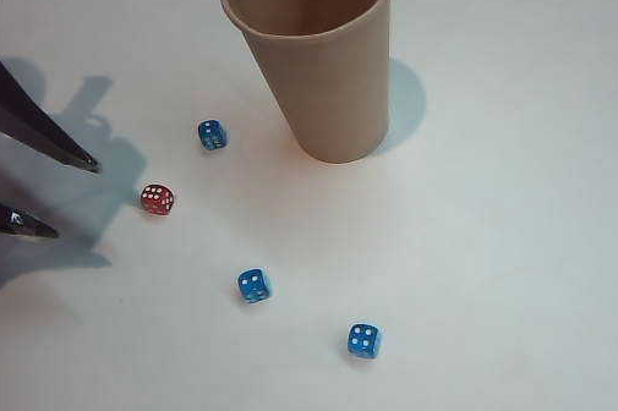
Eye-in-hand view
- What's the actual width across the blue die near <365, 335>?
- Just about 0.5 in.
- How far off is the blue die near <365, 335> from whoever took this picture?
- 9.3 in or so.
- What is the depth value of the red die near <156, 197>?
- The depth is 11.3 in.
